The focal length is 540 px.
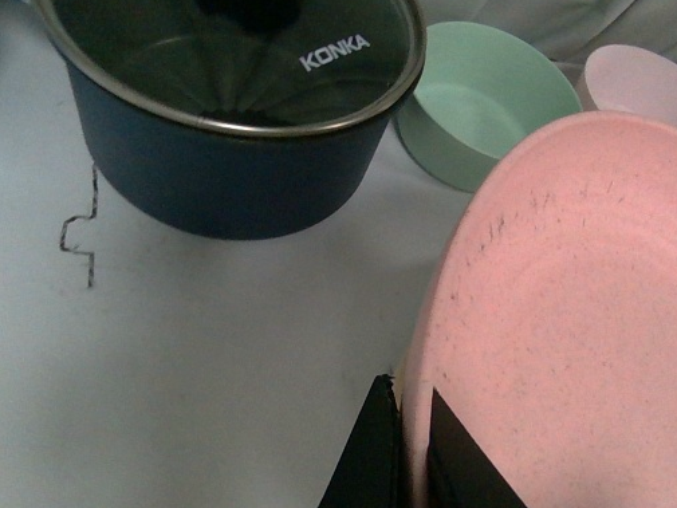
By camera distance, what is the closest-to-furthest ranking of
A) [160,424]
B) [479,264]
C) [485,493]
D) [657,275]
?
[485,493], [479,264], [657,275], [160,424]

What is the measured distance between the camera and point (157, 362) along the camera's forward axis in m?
0.24

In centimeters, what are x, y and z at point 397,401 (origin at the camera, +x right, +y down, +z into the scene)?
(1.0, 2.5, 9.0)

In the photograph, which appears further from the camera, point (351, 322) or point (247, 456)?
point (351, 322)

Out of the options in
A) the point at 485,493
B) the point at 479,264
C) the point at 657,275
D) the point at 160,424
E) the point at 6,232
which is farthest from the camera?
the point at 6,232

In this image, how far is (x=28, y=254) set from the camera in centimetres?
25.0

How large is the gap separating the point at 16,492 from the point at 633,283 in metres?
0.23

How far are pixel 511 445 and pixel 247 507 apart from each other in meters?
0.13

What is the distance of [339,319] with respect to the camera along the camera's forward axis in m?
0.27

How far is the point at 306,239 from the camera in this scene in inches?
11.52

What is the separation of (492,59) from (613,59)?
0.10m

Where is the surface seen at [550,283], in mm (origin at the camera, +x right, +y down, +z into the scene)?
(60, 8, 152)

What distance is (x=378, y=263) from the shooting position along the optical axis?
29.5cm

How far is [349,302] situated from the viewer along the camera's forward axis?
27.8 cm

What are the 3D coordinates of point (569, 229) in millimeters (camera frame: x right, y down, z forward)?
(70, -7, 161)

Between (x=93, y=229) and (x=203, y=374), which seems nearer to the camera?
(x=203, y=374)

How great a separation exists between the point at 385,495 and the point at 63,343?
206mm

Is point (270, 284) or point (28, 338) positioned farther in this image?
point (270, 284)

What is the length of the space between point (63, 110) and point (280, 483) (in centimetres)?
23.1

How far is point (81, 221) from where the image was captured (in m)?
0.27

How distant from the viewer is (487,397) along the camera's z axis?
0.415ft

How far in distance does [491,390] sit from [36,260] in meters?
0.22

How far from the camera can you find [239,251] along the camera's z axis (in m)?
0.28
